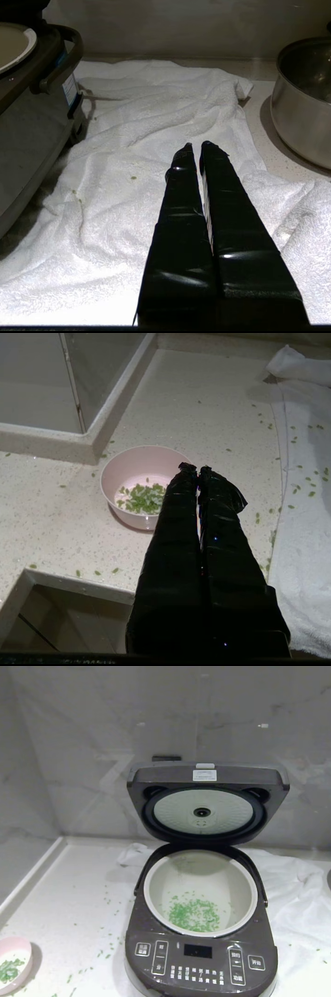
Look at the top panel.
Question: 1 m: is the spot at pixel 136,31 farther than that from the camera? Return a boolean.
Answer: False

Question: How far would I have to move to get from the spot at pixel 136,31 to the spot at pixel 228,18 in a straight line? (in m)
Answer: 0.187

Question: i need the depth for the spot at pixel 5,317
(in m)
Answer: 0.299

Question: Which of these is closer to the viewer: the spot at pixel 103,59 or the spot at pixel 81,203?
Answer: spot at pixel 81,203

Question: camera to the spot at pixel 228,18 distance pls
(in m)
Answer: 0.586

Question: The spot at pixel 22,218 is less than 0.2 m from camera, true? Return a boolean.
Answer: False

